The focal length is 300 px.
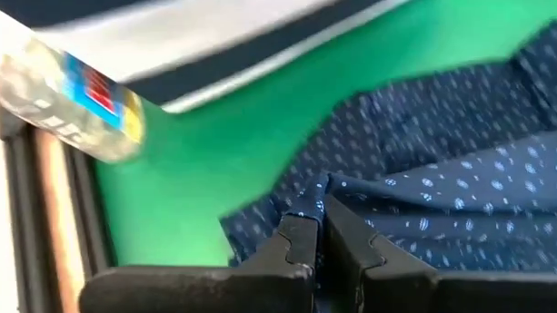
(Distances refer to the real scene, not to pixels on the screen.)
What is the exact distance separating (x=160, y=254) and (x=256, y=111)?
16.4 centimetres

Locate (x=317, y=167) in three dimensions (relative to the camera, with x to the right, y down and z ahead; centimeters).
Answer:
(3.6, 1.0, 26.8)

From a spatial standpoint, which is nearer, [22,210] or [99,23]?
[99,23]

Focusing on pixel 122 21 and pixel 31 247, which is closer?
pixel 122 21

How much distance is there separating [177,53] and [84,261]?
0.637ft

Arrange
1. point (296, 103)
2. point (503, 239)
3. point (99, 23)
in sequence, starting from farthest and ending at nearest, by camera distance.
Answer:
point (296, 103) → point (503, 239) → point (99, 23)

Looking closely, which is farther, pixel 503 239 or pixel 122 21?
pixel 503 239

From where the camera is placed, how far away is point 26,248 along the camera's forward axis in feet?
0.85

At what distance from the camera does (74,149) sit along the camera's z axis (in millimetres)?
291

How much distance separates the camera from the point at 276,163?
0.28 metres

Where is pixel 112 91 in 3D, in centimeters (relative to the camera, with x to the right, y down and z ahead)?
(-14.2, -5.6, 25.1)

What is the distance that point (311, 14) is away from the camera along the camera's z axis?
0.785ft

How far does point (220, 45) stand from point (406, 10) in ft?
0.78

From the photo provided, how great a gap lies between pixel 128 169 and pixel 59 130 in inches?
3.24

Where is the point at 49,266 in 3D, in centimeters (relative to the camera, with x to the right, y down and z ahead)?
(-20.2, 9.7, 25.8)

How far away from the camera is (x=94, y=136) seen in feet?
0.80

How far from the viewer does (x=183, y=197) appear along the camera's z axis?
0.28 meters

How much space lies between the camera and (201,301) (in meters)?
0.04

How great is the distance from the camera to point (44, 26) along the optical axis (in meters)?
0.14

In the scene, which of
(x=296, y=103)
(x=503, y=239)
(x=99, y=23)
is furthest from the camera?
(x=296, y=103)

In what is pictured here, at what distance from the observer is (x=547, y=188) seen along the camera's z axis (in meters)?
0.22

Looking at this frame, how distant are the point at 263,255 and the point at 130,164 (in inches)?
10.85

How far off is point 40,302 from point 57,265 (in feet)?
0.10
